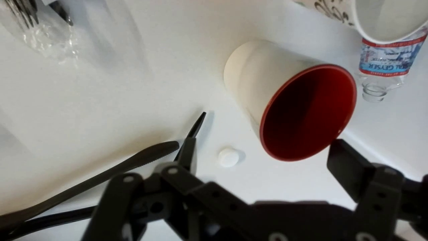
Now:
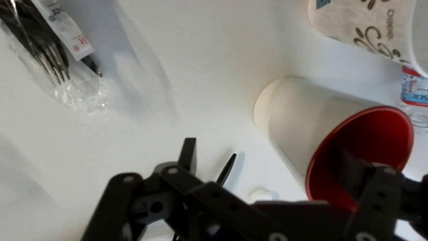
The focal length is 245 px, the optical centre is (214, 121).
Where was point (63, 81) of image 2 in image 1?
[31, 26]
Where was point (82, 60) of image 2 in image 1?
[50, 5]
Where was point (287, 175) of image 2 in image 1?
[254, 136]
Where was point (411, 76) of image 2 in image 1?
[368, 46]
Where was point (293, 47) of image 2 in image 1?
[263, 11]
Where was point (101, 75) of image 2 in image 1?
[71, 23]
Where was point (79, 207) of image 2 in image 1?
[52, 156]
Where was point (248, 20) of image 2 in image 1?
out of view
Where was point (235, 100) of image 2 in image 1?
[206, 59]
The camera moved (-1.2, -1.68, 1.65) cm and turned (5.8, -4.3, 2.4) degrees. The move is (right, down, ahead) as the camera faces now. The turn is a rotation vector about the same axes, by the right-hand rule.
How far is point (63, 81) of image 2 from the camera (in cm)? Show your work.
Match in image 1: (31, 26)
Lens distortion: small
Corrected for the turn = (31, 26) rotated by (-5.8, 4.3, -2.4) degrees = (60, 64)
Parallax in y = 64 - 81 = -17 px
Pixels from centre = 64 - 121 = -57 px
Depth = (focal length × move down - pixels from centre × move ahead) / parallax = (245 × (-1.68) - (-57) × 1.65) / (-17) = (-411.6 - (-94.05)) / (-17) = -317.55 / (-17) = 18.7 cm
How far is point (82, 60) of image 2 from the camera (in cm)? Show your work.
Match in image 1: (50, 5)
Lens distortion: small
Corrected for the turn = (50, 5) rotated by (-5.8, 4.3, -2.4) degrees = (77, 44)
Parallax in y = 44 - 60 = -16 px
Pixels from centre = 44 - 121 = -77 px
Depth = (focal length × move down - pixels from centre × move ahead) / parallax = (245 × (-1.68) - (-77) × 1.65) / (-16) = (-411.6 - (-127.05)) / (-16) = -284.55 / (-16) = 17.8 cm
